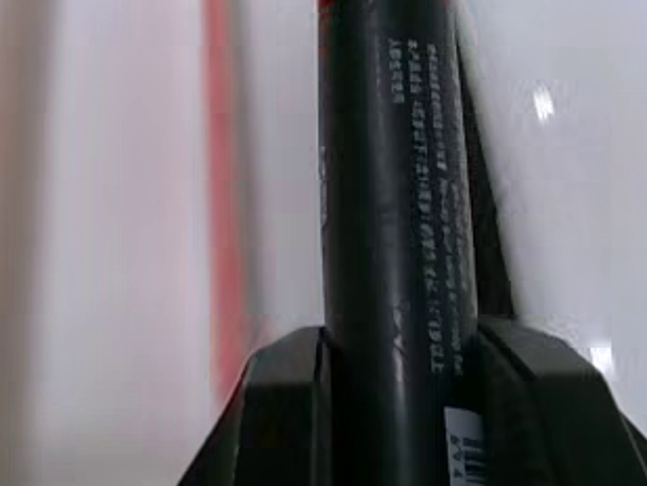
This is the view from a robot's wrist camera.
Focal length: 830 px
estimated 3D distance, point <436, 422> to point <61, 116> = 3.7 inches
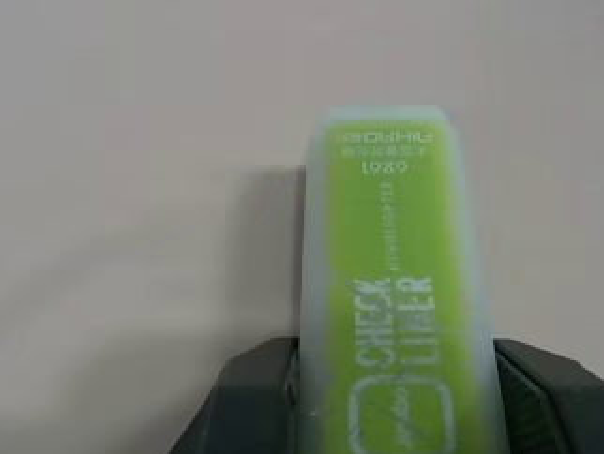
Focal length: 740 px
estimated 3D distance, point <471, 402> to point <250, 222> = 2.3 inches
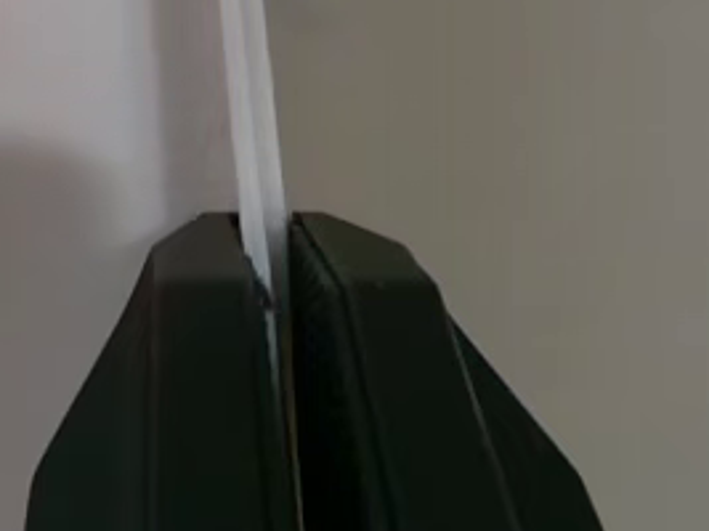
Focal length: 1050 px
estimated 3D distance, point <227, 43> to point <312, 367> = 1.5 inches
